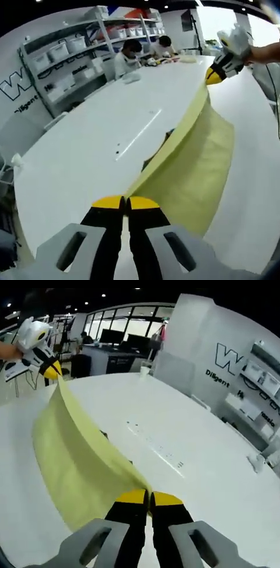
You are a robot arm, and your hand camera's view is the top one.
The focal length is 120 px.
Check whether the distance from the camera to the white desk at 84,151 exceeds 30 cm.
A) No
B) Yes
B
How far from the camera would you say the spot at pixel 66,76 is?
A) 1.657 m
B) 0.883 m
A
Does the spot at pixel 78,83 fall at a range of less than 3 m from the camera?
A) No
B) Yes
B
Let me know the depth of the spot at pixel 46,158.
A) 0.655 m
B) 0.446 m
B
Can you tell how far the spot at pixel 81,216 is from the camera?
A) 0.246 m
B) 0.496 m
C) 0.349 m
A
